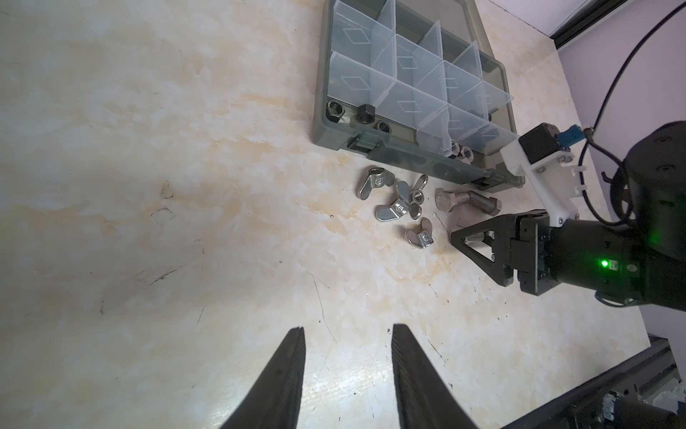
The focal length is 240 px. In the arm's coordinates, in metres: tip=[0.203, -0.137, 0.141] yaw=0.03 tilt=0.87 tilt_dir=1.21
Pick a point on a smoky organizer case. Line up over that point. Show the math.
Smoky organizer case: pixel (320, 122)
Spot straight below the gripper: (283, 315)
Offset right in the picture ≈ 0.013 m
Offset up in the picture ≈ 0.155 m
Picture right, in the arm's axes = (cos(yaw), sin(yaw)) = (cos(0.03), sin(0.03)) = (1.000, 0.030)
Picture up, in the arm's axes = (-sin(yaw), cos(yaw)) = (-0.030, 1.000)
Move = offset right × picture right + offset up × picture up = 0.013 × (1.000, 0.030) + 0.155 × (-0.030, 1.000) = (0.008, 0.155) m
Target = tip + move = (0.203, -0.137) + (0.008, 0.155) = (0.211, 0.018) m
Length of the move = √(0.008² + 0.155²) = 0.155 m
Lined up already (within 0.02 m)? 0.155 ≥ 0.02, so no
